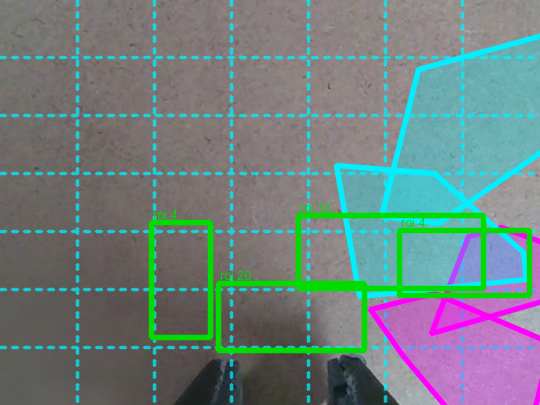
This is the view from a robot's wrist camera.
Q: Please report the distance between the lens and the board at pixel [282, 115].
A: Roughly 3.8 inches.
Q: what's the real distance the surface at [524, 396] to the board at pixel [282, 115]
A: Roughly 3.1 inches.
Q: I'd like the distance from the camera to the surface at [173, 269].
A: Roughly 3.7 inches.
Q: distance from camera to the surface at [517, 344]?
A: Roughly 4.3 inches.
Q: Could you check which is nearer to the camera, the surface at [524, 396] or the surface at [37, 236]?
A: The surface at [37, 236].
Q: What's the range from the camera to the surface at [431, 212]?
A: Roughly 4.1 inches.
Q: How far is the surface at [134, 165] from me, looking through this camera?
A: Roughly 3.6 inches.
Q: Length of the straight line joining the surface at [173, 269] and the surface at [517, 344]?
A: Roughly 2.9 inches.
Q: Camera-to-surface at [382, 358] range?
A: Roughly 4.1 inches.
